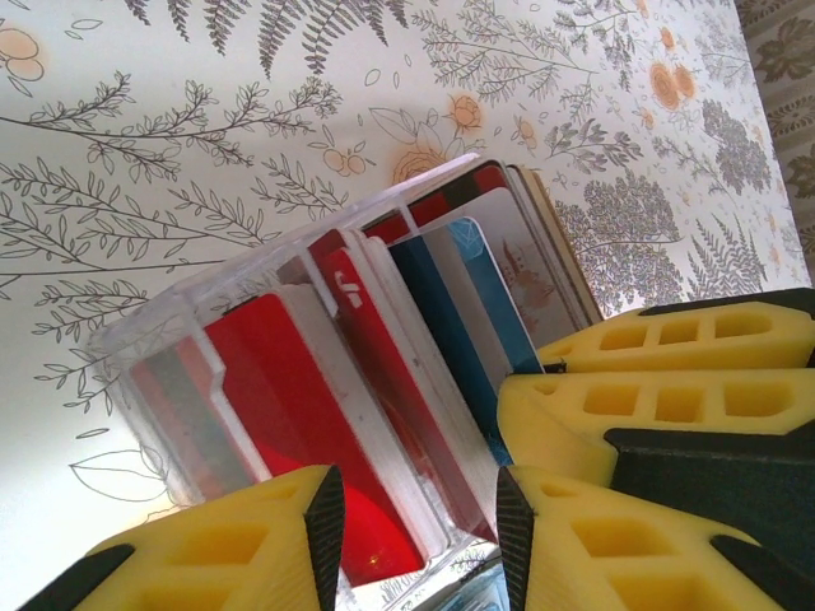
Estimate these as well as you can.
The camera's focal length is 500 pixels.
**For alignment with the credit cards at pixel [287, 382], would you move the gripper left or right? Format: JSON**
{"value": "left"}

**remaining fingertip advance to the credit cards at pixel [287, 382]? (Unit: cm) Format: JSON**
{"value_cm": 2.8}

